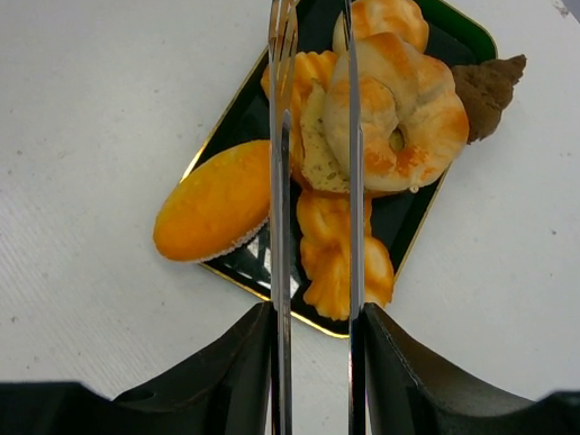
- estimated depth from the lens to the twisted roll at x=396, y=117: 11.6 inches
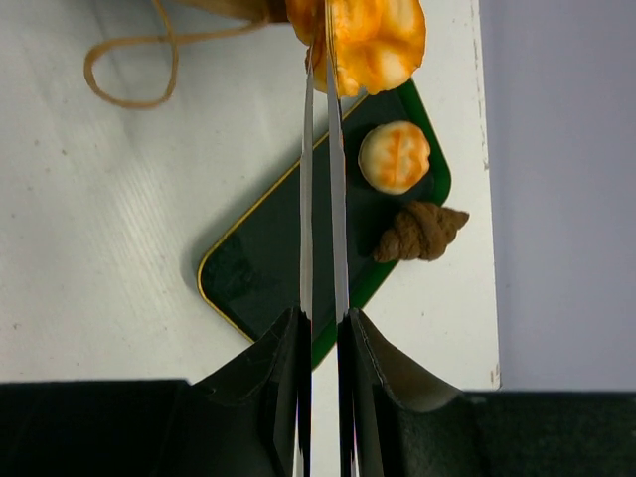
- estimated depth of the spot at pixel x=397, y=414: 1.7 inches
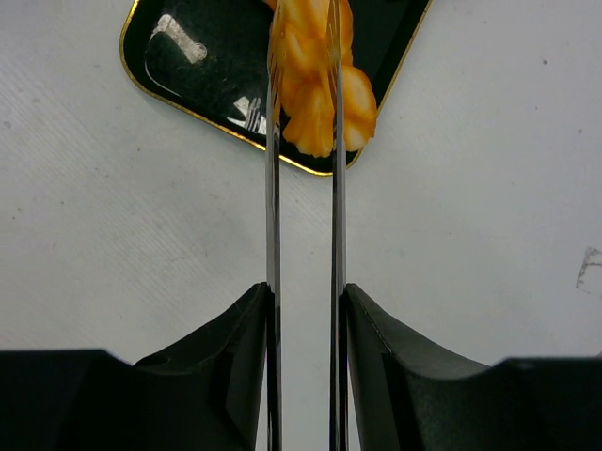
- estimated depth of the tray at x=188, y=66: 10.4 inches
